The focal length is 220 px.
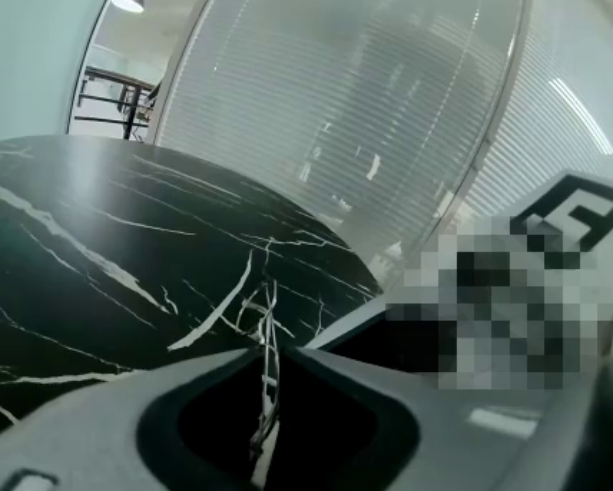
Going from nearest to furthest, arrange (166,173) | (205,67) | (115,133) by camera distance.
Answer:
(166,173), (205,67), (115,133)

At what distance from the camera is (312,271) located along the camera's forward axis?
0.32 metres

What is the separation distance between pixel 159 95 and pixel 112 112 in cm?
133.2

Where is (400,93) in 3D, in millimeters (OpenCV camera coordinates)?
(295, -455, 565)

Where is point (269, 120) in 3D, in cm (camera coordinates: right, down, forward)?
(-11.0, -40.6, 63.9)

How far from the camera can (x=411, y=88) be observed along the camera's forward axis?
21.79 inches

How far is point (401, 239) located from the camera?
694 millimetres

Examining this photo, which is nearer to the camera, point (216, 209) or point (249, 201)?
point (216, 209)

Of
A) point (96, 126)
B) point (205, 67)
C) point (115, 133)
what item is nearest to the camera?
point (205, 67)

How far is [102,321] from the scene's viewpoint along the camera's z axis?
10.1 centimetres

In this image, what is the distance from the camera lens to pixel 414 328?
12.0 cm

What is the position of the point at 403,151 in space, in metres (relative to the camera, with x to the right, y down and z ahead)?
(0.299, -0.285, 0.616)

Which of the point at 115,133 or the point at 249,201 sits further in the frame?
the point at 115,133

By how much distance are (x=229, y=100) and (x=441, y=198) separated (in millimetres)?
766

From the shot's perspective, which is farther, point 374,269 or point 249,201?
point 374,269

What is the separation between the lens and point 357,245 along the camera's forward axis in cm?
72.1

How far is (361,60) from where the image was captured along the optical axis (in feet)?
1.80

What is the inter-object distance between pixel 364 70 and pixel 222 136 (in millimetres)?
510

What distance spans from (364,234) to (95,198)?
0.69 metres

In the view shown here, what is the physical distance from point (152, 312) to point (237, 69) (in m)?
0.81

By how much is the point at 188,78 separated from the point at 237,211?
687mm

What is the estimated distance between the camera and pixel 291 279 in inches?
10.71

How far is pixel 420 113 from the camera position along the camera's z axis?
0.57 meters
